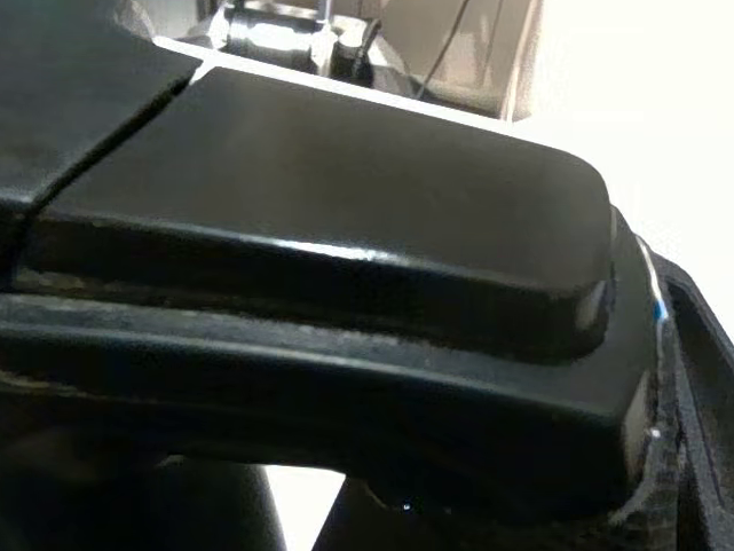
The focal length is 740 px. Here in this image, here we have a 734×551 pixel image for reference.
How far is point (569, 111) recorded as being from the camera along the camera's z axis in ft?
1.642

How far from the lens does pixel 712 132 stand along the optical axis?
0.500 metres

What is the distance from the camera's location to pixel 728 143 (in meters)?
0.493

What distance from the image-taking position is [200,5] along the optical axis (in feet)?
5.042

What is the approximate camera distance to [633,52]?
0.561m

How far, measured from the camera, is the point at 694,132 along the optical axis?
0.498 meters

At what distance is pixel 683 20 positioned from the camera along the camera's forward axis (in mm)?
597
